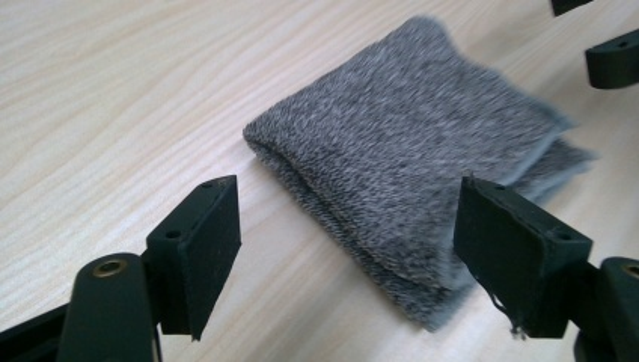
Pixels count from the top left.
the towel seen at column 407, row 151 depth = 17 centimeters
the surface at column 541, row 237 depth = 7 centimeters
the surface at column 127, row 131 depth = 19 centimeters
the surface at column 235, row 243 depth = 10 centimeters
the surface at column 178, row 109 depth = 20 centimeters
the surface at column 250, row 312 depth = 15 centimeters
